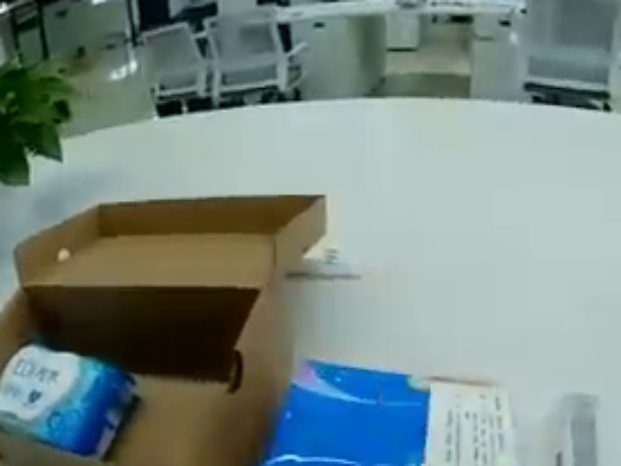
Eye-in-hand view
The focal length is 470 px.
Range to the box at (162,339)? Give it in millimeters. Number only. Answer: 391
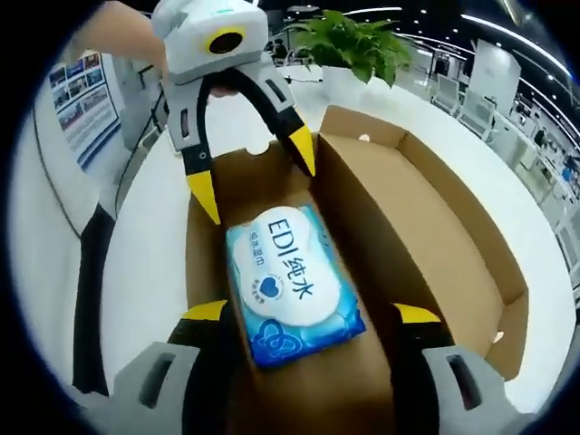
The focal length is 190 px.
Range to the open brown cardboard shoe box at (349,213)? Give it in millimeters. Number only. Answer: 189
